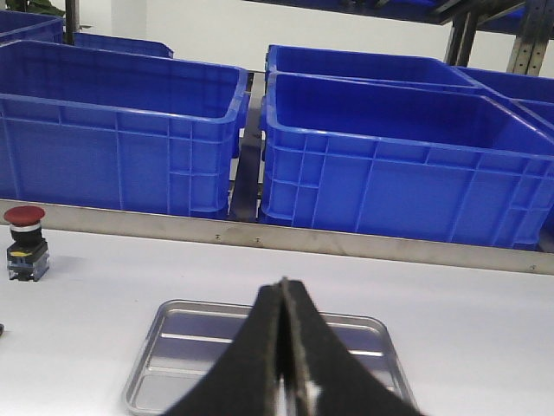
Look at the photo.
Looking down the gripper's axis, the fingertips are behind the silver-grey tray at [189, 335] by 242 millimeters.
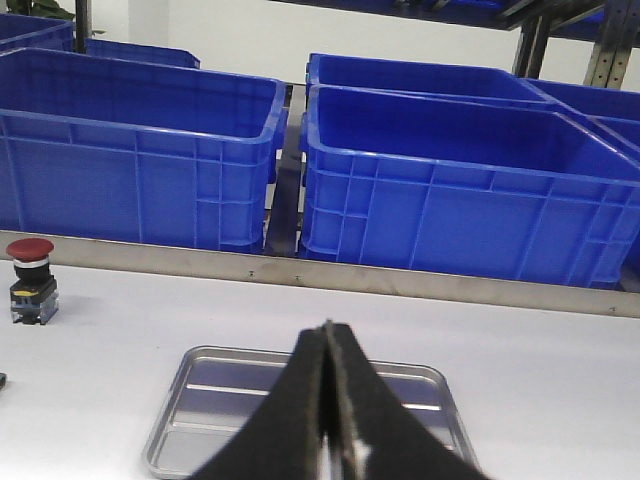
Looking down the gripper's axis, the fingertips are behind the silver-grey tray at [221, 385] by 247 millimeters.
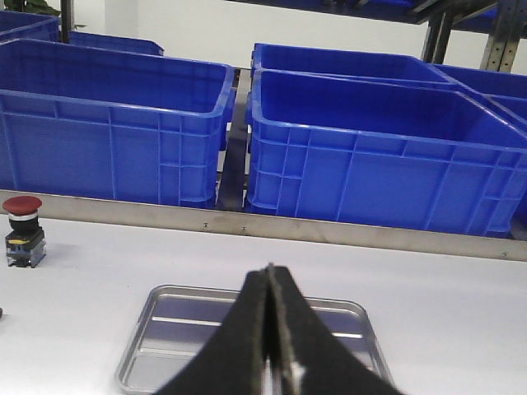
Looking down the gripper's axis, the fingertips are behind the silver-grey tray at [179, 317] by 246 millimeters.
